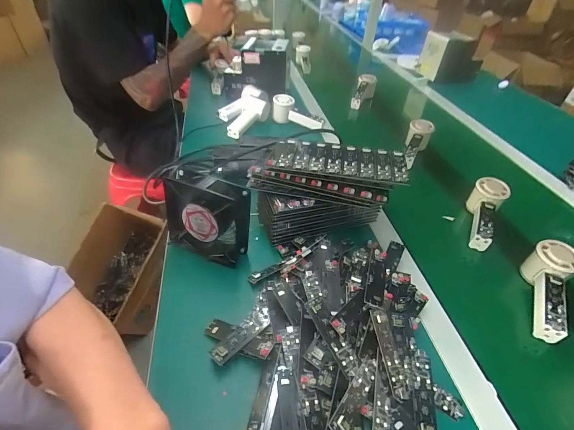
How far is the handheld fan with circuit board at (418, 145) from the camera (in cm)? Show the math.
Opposite edges: (431, 121), (407, 168)
Physical size ≈ 12.6 cm
Size in pixels = √((431 - 407)² + (168 - 121)²) = 53 px
Focal length ≈ 310 px
Depth = focal length × physical size / size in pixels = 310 × 12.6 / 53 = 73.7 cm
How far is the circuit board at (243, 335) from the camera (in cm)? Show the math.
Opposite edges: (211, 359), (267, 314)
Physical size ≈ 8.7 cm
Size in pixels = √((267 - 211)² + (359 - 314)²) = 72 px
Depth = focal length × physical size / size in pixels = 310 × 8.7 / 72 = 37.5 cm
